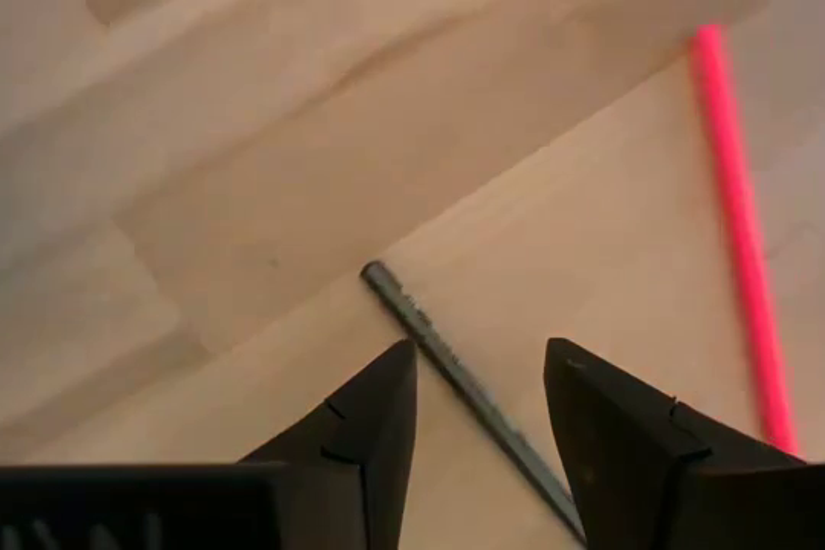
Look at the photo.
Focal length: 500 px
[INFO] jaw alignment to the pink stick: right: 8.6 cm, then up: 6.8 cm
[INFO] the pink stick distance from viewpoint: 16.9 cm
